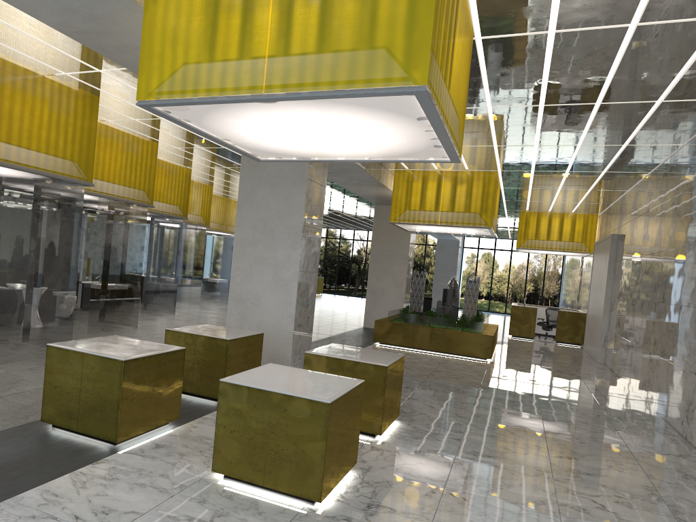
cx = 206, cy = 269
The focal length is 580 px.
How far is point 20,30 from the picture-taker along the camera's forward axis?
951 centimetres

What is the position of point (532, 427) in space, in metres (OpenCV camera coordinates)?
(5.79, 2.81, 10.33)

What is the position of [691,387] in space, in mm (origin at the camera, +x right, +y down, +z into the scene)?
(8770, 2124, 10509)

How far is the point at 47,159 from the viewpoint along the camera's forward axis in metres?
12.0

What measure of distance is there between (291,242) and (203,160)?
30.2ft

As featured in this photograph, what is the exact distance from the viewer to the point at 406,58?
5.09m

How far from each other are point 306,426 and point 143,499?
1.84m

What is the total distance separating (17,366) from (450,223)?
13.8 meters

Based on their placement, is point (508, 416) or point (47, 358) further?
point (508, 416)

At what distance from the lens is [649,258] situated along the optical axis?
590 inches

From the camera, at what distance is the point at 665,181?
14.1m

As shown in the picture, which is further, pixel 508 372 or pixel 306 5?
pixel 508 372

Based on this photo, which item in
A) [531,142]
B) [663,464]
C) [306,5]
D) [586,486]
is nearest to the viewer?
[306,5]

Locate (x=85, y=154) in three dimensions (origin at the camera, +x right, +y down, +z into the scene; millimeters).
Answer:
(-2708, -2586, 13019)

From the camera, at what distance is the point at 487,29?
7784 mm

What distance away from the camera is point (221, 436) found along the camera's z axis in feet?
21.4

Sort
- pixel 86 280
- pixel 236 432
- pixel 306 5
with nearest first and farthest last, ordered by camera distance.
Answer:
pixel 306 5 < pixel 236 432 < pixel 86 280

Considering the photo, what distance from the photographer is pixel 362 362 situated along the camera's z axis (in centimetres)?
876

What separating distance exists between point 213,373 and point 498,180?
1375cm

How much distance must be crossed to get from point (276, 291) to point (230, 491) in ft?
22.3

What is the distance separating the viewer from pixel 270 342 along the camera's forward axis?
1276cm

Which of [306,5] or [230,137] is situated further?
[230,137]

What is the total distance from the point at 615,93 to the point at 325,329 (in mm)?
14540
